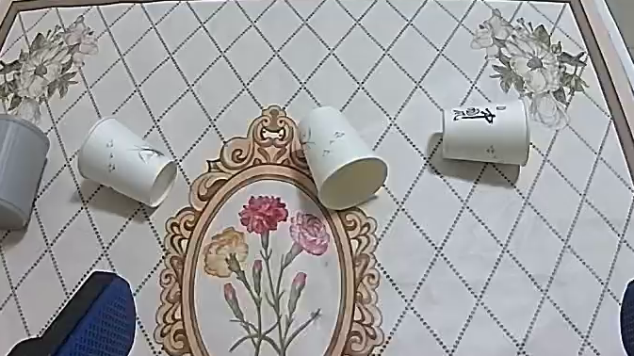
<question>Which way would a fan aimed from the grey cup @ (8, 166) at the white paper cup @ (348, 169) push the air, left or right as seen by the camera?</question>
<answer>right</answer>
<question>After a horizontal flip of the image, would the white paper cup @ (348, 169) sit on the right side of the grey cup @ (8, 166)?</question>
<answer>no</answer>
